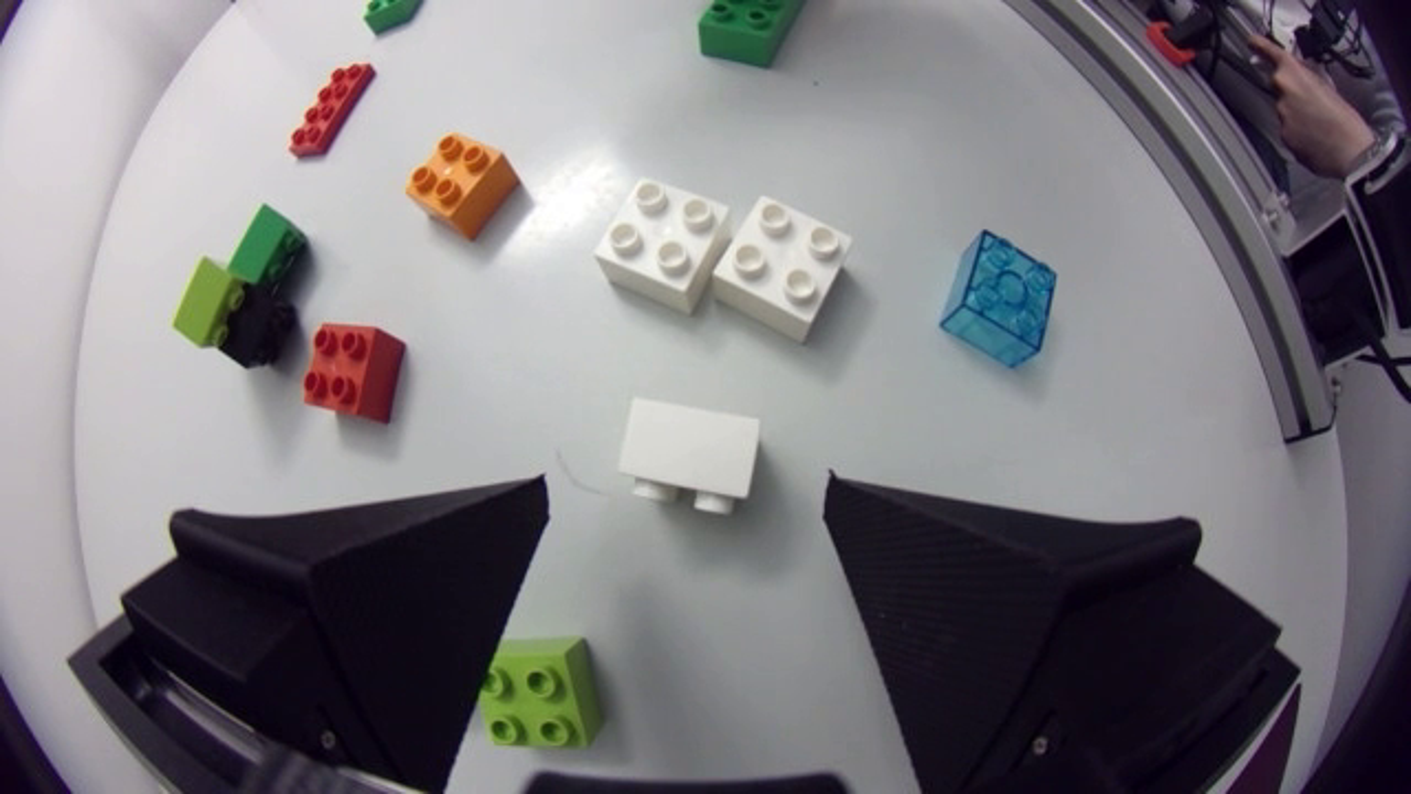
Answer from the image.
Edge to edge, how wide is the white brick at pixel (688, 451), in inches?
I'd say 0.8 in.
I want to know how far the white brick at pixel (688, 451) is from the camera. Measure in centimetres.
Maybe 11.6 cm.
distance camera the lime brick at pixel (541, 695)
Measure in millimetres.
The camera is 110 mm from the lime brick at pixel (541, 695).
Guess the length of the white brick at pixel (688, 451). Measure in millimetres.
About 32 mm, I think.
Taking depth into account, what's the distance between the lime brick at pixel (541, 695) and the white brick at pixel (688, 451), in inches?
Around 3.2 in, point to point.
